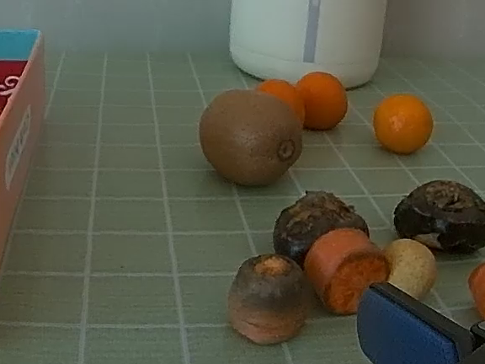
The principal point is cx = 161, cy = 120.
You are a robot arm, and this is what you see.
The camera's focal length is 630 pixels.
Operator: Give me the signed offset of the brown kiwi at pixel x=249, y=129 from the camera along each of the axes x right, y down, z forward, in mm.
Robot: (50, -4, 324)
